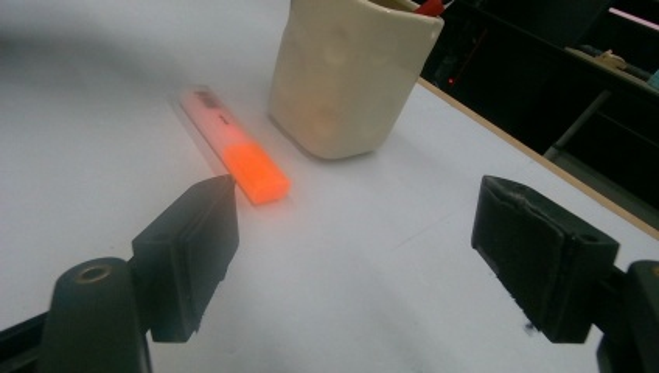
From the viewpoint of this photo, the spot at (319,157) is 24.9cm away.
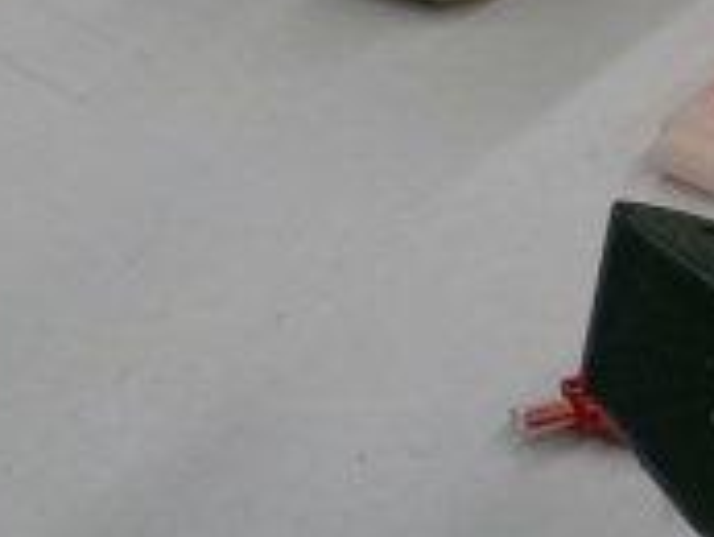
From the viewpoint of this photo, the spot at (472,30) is 29.1cm away.
